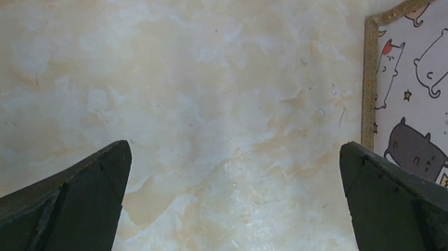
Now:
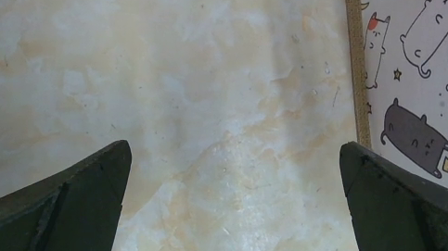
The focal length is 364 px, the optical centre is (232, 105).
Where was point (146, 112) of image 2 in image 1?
[162, 129]
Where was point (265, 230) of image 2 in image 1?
[273, 244]
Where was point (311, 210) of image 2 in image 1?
[317, 226]
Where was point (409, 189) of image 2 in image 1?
on the gripper
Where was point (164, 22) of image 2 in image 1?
[181, 45]
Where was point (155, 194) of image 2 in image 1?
[169, 207]
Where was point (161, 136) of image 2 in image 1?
[176, 152]
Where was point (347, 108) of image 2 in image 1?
[353, 128]
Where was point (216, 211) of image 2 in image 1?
[226, 224]
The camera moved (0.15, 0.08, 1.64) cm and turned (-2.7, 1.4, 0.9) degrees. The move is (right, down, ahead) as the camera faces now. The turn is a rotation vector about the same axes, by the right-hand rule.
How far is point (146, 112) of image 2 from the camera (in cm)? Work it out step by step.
Match in image 1: (162, 129)
Lens distortion: small
Corrected for the turn = (162, 129) rotated by (2.7, -1.4, -0.9) degrees = (153, 113)
Parallax in x = 153 - 146 = 7 px, too small to triangulate
Depth by eye: about 25.0 cm
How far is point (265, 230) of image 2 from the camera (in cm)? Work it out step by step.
Match in image 1: (273, 244)
Lens distortion: small
Corrected for the turn = (273, 244) rotated by (2.7, -1.4, -0.9) degrees = (265, 224)
Parallax in y = 224 - 230 = -6 px, too small to triangulate
Depth by eye: about 27.2 cm
